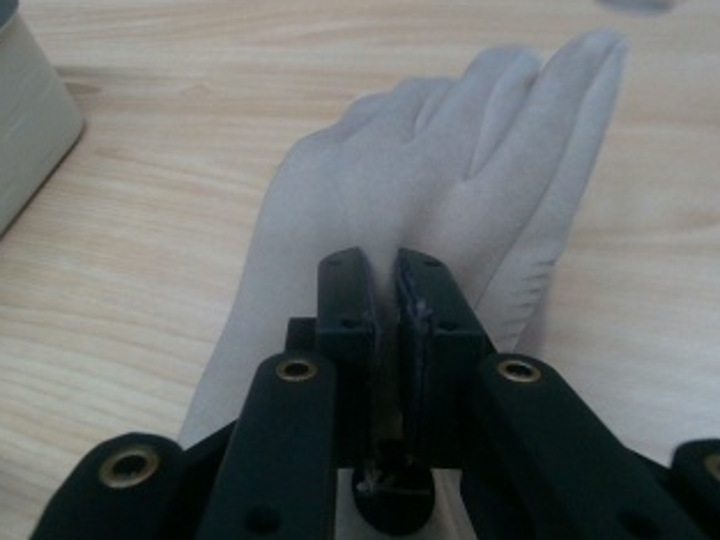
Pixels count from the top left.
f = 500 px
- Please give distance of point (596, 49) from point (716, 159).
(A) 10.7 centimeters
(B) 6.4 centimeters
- (A)
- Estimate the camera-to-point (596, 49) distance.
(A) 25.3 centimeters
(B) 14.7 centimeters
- (B)
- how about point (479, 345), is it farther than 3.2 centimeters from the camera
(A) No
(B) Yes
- (B)
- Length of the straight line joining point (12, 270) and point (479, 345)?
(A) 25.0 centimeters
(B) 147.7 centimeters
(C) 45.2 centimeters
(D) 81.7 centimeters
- (A)
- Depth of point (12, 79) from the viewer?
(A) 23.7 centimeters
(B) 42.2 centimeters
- (A)
